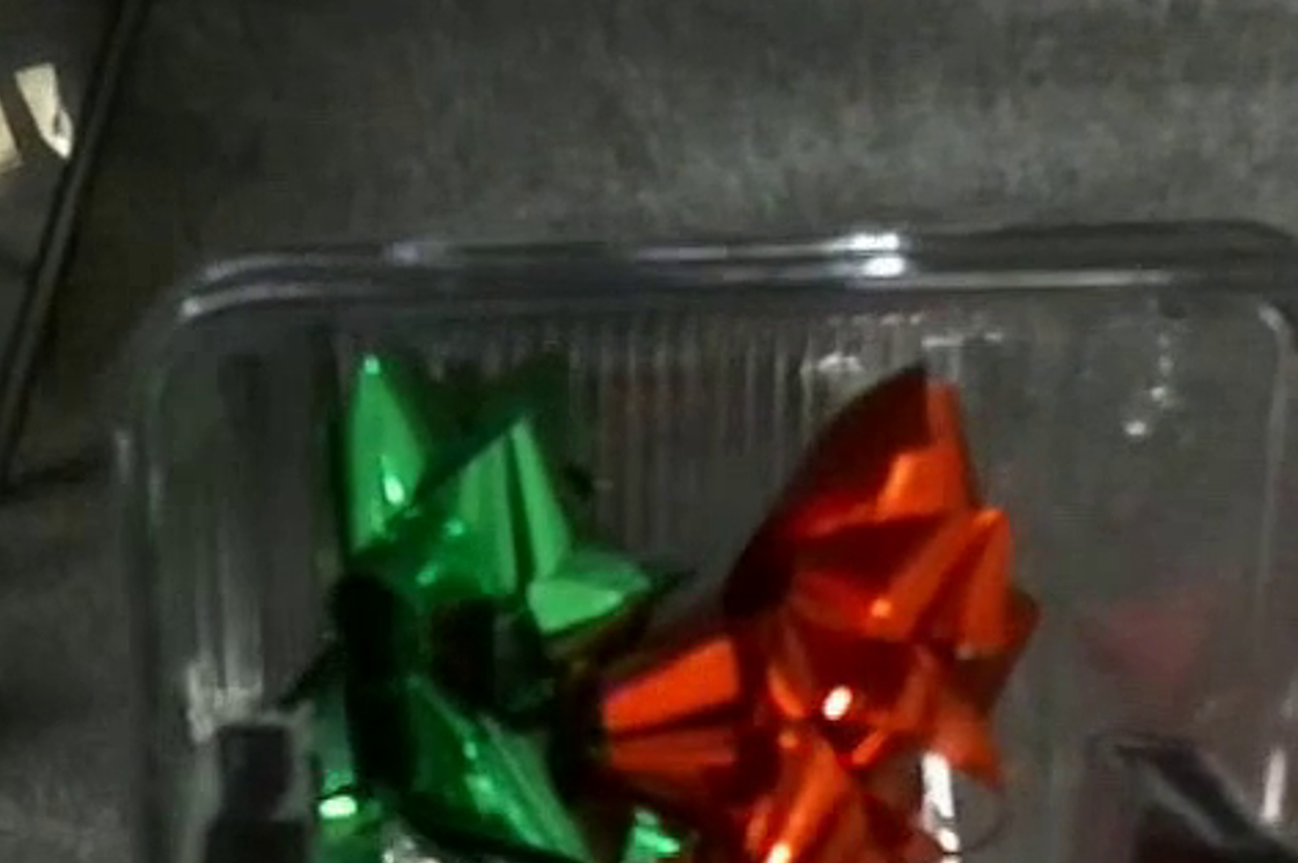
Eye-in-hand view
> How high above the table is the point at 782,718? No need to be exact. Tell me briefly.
Its height is 72 millimeters.
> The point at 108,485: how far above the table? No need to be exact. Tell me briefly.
Its height is 0 millimeters.
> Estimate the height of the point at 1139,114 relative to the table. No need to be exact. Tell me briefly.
It's 0 millimeters up.
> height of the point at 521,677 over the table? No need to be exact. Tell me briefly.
It's 71 millimeters up.
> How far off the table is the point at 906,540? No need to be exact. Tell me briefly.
It's 65 millimeters up.
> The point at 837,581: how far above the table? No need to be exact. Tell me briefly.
Its height is 66 millimeters.
